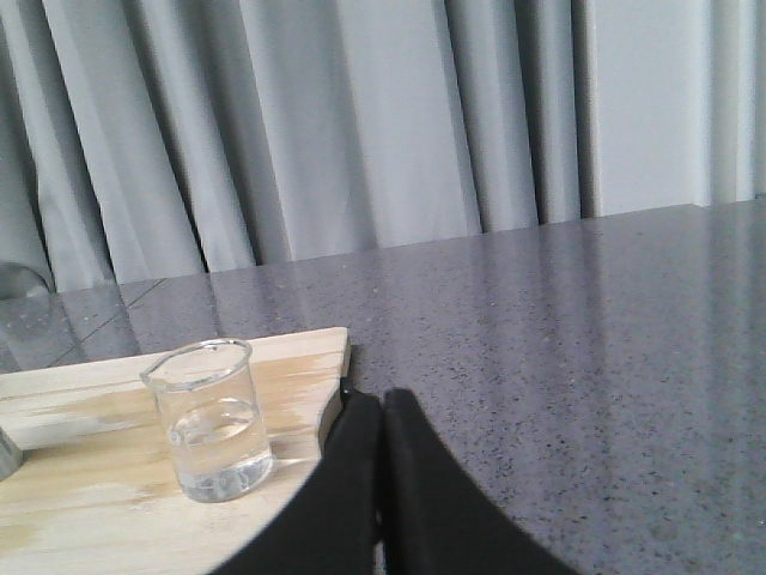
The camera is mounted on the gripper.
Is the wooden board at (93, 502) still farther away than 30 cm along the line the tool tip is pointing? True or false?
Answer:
False.
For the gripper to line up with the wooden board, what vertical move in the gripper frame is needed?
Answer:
Down: 12.8 cm.
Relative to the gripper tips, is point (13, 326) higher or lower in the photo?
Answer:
Higher.
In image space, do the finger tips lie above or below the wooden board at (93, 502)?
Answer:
Above.
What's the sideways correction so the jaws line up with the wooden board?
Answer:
Left: 13.8 cm.
